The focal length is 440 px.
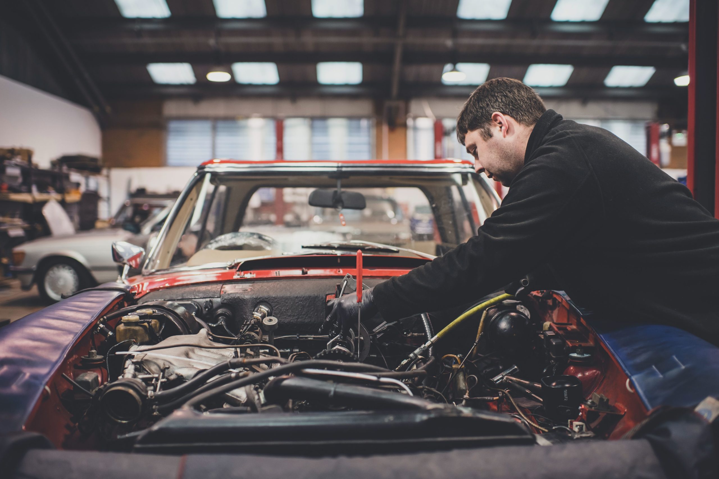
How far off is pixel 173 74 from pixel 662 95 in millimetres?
15222

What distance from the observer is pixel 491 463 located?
891 millimetres

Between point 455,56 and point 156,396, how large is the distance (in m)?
11.8

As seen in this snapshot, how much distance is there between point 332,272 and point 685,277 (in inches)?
51.7

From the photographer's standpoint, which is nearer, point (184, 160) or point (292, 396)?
point (292, 396)

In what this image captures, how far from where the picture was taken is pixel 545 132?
1521 millimetres

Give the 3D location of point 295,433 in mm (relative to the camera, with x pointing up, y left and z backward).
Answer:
(-429, 141, -979)

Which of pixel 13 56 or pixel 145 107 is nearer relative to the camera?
pixel 13 56

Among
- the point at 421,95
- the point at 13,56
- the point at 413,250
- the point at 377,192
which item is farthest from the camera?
the point at 421,95

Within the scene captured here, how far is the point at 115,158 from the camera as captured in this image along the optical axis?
14508 millimetres

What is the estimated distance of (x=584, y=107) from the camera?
46.5ft

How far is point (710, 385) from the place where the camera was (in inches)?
41.1

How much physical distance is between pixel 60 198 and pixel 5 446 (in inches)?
434

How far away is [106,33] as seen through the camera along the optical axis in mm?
11367

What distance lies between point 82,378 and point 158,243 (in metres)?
1.12

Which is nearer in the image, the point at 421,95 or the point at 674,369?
the point at 674,369

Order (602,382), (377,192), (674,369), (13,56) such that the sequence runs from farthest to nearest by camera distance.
(13,56) → (377,192) → (602,382) → (674,369)

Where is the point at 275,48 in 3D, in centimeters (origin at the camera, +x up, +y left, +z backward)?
(522, 230, -1216)

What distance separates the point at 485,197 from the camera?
99.2 inches

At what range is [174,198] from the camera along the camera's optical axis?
1002 centimetres

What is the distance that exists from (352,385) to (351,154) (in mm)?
13494

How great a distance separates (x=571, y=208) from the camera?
1308 mm

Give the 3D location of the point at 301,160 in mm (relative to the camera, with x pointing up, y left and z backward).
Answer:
(461, 338, -2604)
